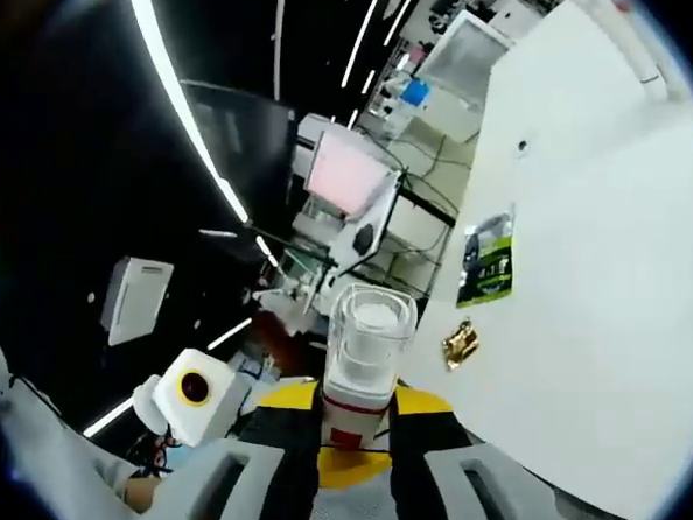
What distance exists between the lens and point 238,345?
4812 millimetres

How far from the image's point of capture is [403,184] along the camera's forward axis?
2.041 feet

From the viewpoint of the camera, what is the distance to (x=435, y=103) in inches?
85.57

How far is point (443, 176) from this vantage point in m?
2.886

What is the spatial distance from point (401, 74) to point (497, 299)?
5.532 meters

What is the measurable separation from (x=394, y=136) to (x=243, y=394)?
365.4 cm

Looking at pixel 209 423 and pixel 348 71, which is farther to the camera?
pixel 348 71

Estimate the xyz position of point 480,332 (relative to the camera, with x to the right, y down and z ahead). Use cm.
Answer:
(17.3, 9.3, 27.6)

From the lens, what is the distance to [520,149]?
339 mm

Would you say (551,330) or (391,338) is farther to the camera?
(551,330)

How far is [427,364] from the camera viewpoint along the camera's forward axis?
1.144 feet

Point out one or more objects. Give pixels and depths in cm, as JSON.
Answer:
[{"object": "small gold wrapper", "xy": [461, 345], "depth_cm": 29.8}, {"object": "green packet", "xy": [485, 260], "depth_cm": 32.9}]

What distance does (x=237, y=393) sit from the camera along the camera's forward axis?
0.509 feet

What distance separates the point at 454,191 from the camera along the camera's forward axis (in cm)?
237.7

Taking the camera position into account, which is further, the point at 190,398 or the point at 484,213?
the point at 484,213

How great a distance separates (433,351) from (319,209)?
17.141 feet

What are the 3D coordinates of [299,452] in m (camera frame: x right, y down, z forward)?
(-0.014, 0.054, 0.052)

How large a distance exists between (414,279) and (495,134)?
183.8 centimetres
